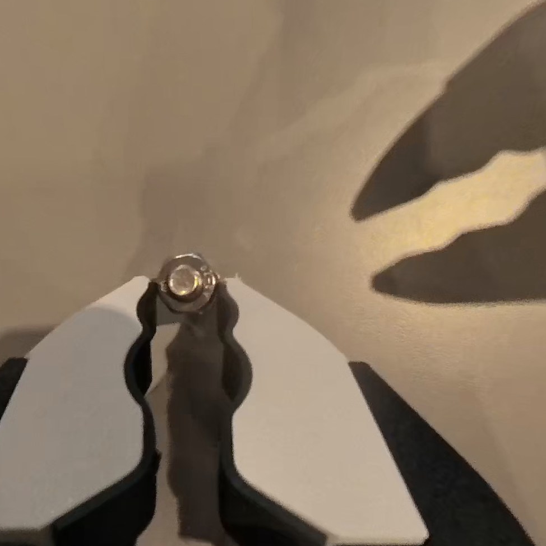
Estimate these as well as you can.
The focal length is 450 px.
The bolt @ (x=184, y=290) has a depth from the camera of 12.5 cm.
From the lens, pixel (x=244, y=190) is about 16.5 cm away.
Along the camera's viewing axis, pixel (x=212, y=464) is 15.8 cm out.
